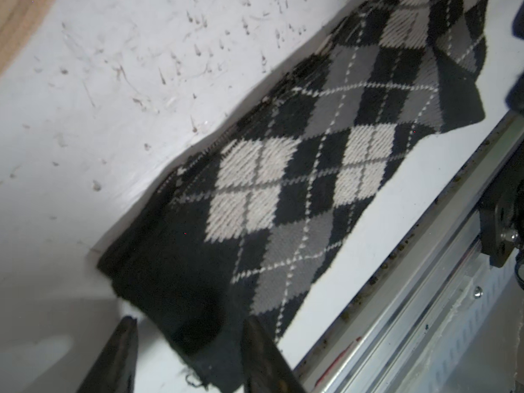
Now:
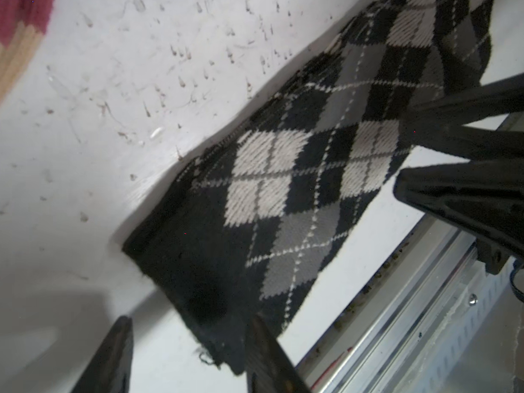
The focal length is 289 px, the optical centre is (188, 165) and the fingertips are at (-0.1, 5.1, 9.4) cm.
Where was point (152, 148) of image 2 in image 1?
[167, 117]
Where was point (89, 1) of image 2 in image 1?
out of view
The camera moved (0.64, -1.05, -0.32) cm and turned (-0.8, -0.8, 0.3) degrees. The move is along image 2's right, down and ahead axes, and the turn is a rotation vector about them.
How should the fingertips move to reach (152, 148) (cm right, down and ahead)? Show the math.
In image 1: (167, 117)
Lens distortion: small
Without the rotation = (167, 117) rotated by (0.8, 0.8, -0.3) degrees = (171, 113)
Parallax in y = 113 − 148 = -35 px
Pixels from centre = 113 − 165 = -52 px
Depth = (focal length × move down − pixels from centre × move ahead) / parallax = (289 × (-1.05) − (-52) × (-0.32)) / (-35) = (-303.45 − 16.64) / (-35) = -320.09 / (-35) = 9.1 cm
Right of the camera = (x − centre x) × depth / focal length = (152 − 188) × 9.1 / 289 = -1.1 cm
Down from the camera = (y − centre y) × depth / focal length = (148 − 165) × 9.1 / 289 = -0.5 cm
From the fingertips = (right, down, depth) − fingertips = (-1.1, -0.5, 9.1) − (-0.1, 5.1, 9.4) = (-1.0, -5.6, -0.3) cm
If I closed now, would that point be between the fingertips? no
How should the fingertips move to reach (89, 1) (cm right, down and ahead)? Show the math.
In image 1: out of view, so can't triangulate
Estimated depth ≈ 8.1 cm
Right of the camera ≈ -2.8 cm
Down from the camera ≈ -4.3 cm
From the fingertips = (right, down, depth) − fingertips = (-2.8, -4.3, 8.1) − (-0.1, 5.1, 9.4) = (-2.7, -9.4, -1.3) cm
If I closed now, would that point be between the fingertips? no
